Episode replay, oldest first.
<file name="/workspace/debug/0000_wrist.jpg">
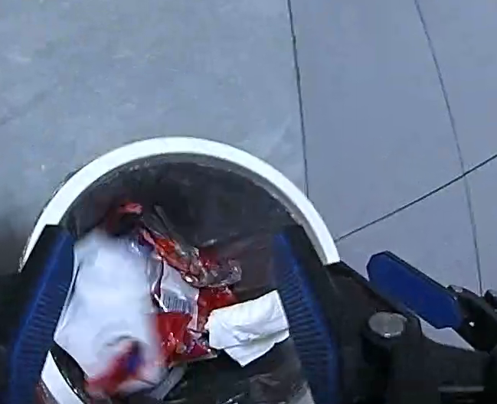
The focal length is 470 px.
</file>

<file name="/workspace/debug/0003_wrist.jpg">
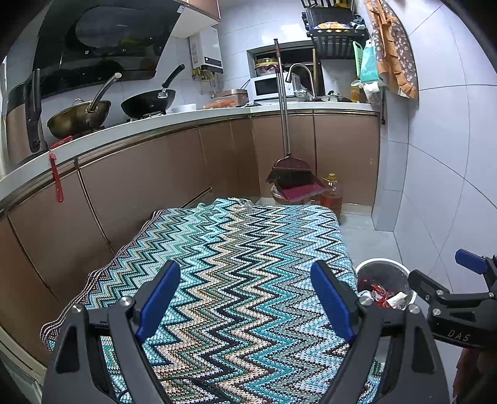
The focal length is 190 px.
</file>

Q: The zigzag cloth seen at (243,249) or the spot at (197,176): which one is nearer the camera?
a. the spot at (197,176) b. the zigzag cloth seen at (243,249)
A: b
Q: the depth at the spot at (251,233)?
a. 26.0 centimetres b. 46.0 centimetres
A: b
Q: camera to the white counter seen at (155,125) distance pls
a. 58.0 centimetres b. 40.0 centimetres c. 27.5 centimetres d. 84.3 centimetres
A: a
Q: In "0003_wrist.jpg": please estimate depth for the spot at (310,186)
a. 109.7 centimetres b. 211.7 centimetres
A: a
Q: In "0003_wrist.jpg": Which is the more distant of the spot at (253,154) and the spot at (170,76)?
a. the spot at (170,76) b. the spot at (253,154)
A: b
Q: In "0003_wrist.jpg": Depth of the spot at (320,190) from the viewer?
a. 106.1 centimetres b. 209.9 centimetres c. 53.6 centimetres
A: a
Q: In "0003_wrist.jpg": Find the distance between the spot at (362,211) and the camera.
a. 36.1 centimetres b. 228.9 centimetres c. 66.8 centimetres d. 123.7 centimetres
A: d
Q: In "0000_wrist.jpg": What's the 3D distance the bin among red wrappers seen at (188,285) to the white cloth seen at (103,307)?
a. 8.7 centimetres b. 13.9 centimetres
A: a
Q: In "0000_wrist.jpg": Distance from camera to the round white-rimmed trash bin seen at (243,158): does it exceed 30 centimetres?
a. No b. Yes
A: b
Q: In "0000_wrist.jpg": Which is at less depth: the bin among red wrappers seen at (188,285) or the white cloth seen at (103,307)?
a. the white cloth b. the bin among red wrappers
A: a
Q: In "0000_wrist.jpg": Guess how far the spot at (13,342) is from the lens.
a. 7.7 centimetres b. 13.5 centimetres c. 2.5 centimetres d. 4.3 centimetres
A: a
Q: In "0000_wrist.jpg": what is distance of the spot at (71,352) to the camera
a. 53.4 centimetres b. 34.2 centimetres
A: b
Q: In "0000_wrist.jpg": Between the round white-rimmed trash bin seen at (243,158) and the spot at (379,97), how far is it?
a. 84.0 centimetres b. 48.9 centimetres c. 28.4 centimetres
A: c
